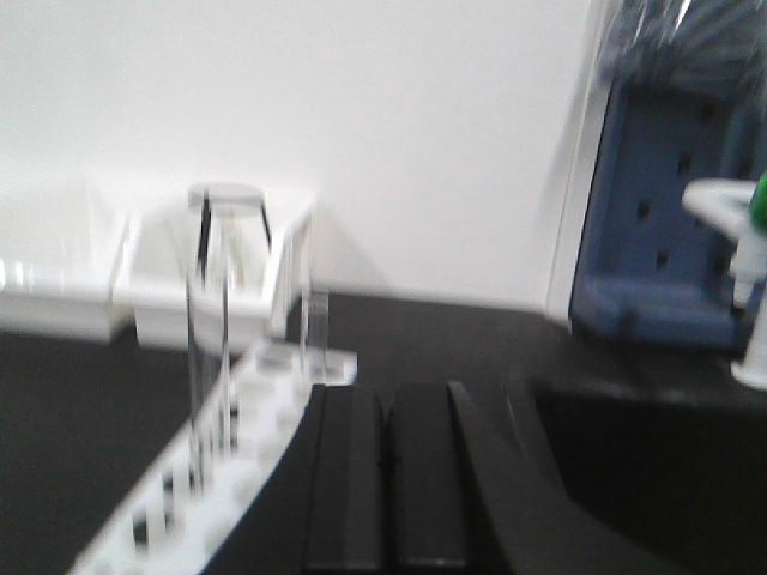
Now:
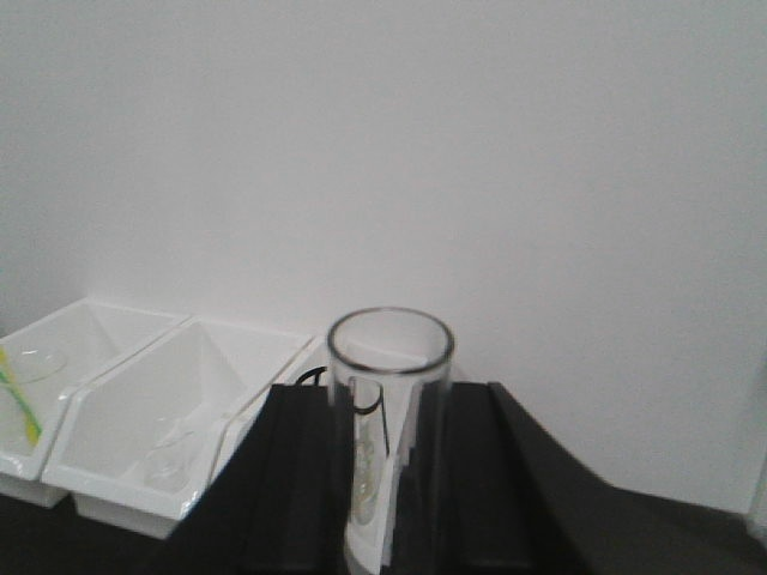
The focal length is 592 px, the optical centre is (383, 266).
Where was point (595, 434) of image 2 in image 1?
[430, 257]
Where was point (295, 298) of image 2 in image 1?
[179, 158]
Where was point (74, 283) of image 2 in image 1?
out of view
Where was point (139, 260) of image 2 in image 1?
[24, 129]
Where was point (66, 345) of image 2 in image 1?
out of view
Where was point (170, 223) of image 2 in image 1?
[56, 90]
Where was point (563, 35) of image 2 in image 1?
out of view
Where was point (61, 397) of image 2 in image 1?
out of view
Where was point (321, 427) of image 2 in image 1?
on the gripper
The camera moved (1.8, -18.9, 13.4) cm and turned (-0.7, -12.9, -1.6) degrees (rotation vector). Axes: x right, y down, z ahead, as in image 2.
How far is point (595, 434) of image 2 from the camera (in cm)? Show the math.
In image 1: (430, 257)
Lens distortion: small
With the camera's turn undone = (430, 257) rotated by (0.7, 12.9, 1.6) degrees = (569, 252)
Shift in y = 252 - 434 = -182 px
Pixels from centre = 252 - 266 = -14 px
Depth = (focal length · move down - pixels from centre · move ahead) / shift = (592 · (-18.9) - (-14) · 13.4) / (-182) = (-11188.8 - (-187.6)) / (-182) = -11001.2 / (-182) = 60.4 cm
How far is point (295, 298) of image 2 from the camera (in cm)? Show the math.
In image 1: (179, 158)
Lens distortion: small
With the camera's turn undone = (179, 158) rotated by (0.7, 12.9, 1.6) degrees = (322, 152)
Shift in y = 152 - 298 = -146 px
Pixels from centre = 152 - 266 = -114 px
Depth = (focal length · move down - pixels from centre · move ahead) / shift = (592 · (-18.9) - (-114) · 13.4) / (-146) = (-11188.8 - (-1527.6)) / (-146) = -9661.2 / (-146) = 66.2 cm
